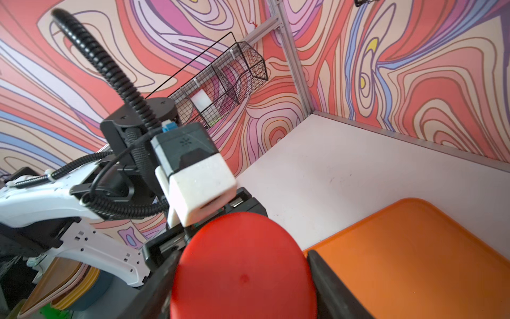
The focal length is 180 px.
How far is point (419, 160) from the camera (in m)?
0.450
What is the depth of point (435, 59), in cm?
38.2
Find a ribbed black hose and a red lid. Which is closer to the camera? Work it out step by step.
Ribbed black hose: at (94, 156), depth ≈ 25.8 cm
Red lid: at (243, 275), depth ≈ 7.5 cm
Compare the depths: 7.5 < 25.8
Closer: red lid
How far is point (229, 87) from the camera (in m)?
0.664
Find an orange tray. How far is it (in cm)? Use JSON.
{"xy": [415, 267], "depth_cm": 32.5}
